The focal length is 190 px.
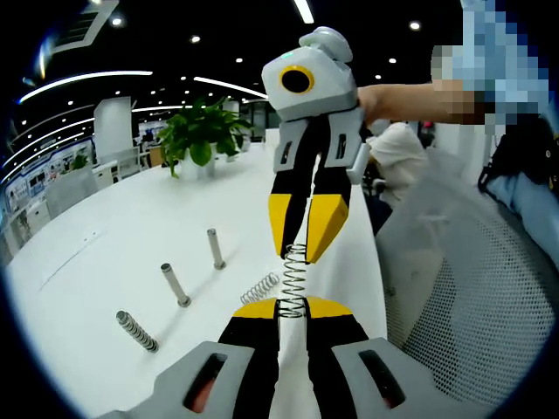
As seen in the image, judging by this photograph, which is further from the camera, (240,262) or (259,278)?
(240,262)

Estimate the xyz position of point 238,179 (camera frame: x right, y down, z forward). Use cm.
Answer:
(-16.9, -11.3, 62.0)

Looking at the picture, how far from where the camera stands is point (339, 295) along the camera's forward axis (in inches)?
7.91

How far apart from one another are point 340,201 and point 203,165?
0.56 m

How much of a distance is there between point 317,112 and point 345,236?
22.5 centimetres

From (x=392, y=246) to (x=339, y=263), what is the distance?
0.10 m

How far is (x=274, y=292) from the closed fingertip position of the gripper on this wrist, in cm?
10.0

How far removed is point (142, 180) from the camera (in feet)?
2.25

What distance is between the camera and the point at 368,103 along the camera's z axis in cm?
17.9

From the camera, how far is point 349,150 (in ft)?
0.42

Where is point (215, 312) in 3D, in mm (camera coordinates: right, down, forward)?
(-80, 112, 175)

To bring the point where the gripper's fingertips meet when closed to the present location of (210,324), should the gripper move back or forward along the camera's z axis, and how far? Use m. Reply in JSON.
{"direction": "forward", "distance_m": 0.043}

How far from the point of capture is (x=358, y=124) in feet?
0.43

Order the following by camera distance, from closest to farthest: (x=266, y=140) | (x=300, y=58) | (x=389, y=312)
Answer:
(x=300, y=58) → (x=389, y=312) → (x=266, y=140)

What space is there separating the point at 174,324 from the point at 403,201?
0.38 m

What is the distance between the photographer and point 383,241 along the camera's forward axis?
28.7cm

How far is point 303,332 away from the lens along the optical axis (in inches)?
6.21

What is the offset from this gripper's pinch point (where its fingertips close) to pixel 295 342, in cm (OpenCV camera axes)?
(0.5, 6.8, 3.2)

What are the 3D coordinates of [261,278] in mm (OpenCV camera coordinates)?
(-33, 86, 228)

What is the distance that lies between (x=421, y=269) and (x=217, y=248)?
0.27 metres

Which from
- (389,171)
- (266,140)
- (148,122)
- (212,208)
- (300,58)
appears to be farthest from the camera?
(148,122)

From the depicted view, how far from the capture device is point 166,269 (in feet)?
0.49

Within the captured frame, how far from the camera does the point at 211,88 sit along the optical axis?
185.07 inches

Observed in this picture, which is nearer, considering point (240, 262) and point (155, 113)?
point (240, 262)

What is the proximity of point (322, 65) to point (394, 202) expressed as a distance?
3.047ft

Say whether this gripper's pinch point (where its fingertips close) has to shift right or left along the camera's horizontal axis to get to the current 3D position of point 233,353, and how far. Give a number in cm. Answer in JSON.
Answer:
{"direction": "left", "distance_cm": 2.3}

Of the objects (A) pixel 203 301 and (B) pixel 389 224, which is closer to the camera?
(A) pixel 203 301
